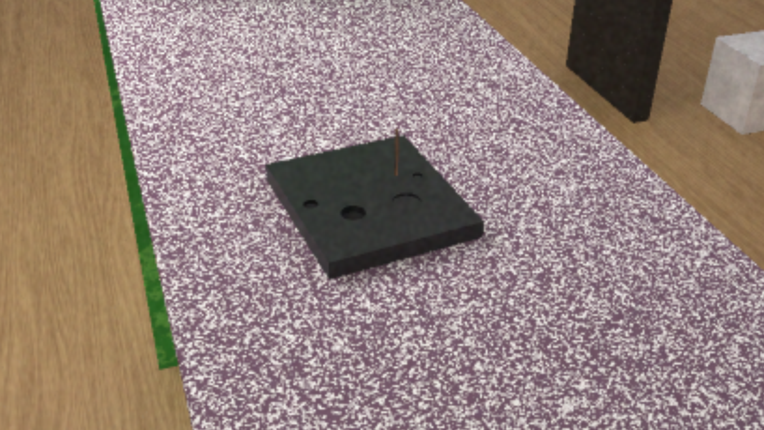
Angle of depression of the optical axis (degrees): 35
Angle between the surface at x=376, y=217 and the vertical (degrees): 89
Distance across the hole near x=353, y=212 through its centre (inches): 1.1
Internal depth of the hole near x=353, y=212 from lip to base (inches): 0.3
